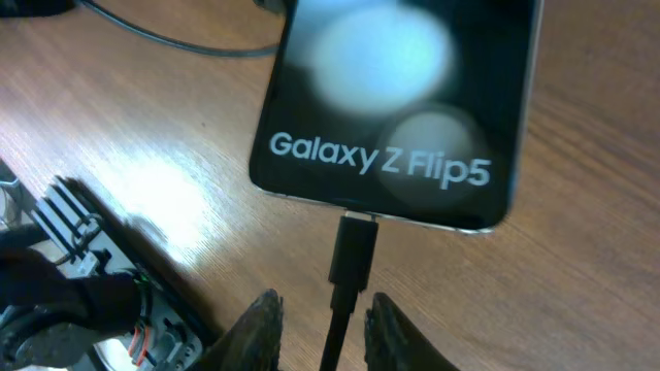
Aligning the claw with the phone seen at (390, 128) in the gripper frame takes two centimetres to the right and five centimetres up.
